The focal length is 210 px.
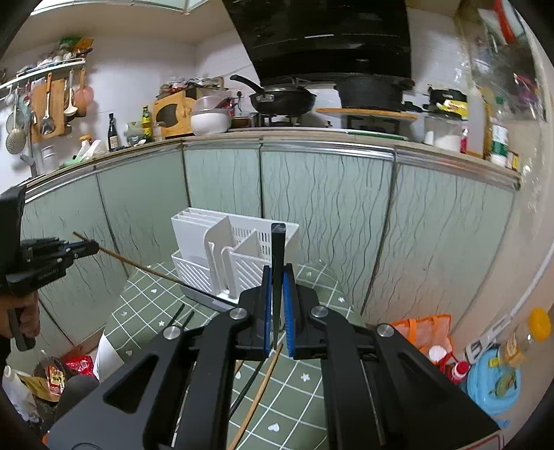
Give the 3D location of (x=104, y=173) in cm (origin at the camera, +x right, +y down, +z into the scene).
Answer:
(-65.6, -18.3, 60.7)

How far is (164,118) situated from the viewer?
1.13 metres

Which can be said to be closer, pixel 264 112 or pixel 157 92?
pixel 264 112

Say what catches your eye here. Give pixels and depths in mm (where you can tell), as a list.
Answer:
- black chopstick (278,249): 104 mm
- white utensil holder (235,249): 324 mm
- brown chopstick (149,271)
- orange bag (422,332): 486 mm
- blue tub (492,384)

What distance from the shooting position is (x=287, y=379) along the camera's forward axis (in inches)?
10.50

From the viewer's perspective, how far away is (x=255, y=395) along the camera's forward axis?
0.24 meters

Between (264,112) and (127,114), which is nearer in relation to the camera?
(264,112)

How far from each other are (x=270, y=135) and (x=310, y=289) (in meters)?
0.67

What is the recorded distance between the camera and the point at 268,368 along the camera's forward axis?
28.7cm

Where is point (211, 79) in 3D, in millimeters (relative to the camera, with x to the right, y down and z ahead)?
(-392, -883, 1070)

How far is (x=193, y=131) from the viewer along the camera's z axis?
0.85 meters

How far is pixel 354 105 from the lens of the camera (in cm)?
70.4

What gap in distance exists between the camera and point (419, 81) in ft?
2.39

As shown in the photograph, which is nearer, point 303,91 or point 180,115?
point 303,91

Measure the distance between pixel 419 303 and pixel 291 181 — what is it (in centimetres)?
64.2

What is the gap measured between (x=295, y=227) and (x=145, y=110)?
1412 millimetres

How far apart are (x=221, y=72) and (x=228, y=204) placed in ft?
3.72

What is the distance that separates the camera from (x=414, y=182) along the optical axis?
488mm
